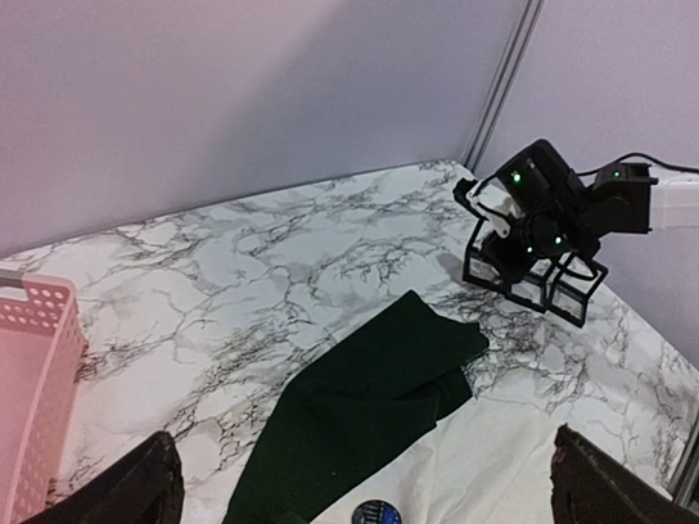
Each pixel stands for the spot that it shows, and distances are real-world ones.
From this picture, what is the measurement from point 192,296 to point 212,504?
24.4cm

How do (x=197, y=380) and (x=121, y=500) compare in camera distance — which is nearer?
(x=121, y=500)

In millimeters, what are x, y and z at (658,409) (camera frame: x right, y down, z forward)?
(447, 222, 506)

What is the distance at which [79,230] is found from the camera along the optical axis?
0.514 meters

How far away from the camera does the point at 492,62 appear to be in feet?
2.594

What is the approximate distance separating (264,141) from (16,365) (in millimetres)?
441

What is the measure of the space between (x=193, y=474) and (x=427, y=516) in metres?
0.208

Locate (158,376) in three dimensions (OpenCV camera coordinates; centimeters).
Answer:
(-19.3, 11.8, 40.7)

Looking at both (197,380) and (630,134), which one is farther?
(630,134)

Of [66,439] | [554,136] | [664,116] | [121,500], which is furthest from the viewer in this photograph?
[554,136]

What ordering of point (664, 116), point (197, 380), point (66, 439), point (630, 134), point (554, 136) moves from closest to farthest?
point (66, 439), point (197, 380), point (664, 116), point (630, 134), point (554, 136)

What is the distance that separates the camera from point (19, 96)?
357 mm

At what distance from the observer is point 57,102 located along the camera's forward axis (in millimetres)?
390

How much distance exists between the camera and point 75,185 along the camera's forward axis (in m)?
0.470

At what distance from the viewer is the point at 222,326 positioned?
47.3 cm

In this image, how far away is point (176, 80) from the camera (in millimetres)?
468

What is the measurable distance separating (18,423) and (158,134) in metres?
0.372

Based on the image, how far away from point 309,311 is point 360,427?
16.5 cm

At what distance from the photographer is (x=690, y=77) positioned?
534 mm

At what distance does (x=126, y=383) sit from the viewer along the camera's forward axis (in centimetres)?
39.1

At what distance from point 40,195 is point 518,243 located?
596 mm

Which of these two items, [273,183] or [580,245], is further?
[273,183]

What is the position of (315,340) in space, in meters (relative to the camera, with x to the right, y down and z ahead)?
(-0.039, 0.089, 0.490)
